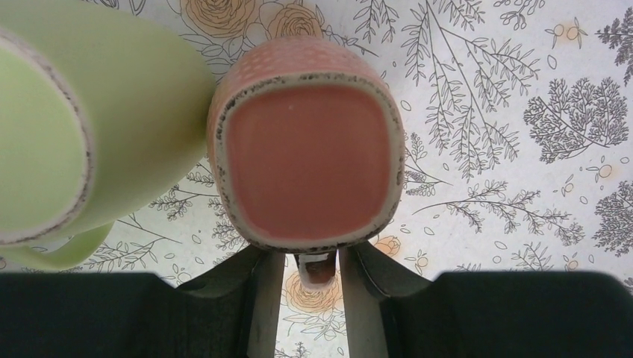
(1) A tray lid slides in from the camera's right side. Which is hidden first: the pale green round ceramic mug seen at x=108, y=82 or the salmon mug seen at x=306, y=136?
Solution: The salmon mug.
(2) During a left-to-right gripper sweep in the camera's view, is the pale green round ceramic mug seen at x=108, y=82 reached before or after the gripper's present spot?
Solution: Before.
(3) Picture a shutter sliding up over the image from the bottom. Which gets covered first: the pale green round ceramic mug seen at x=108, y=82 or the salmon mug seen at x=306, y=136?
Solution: The salmon mug.
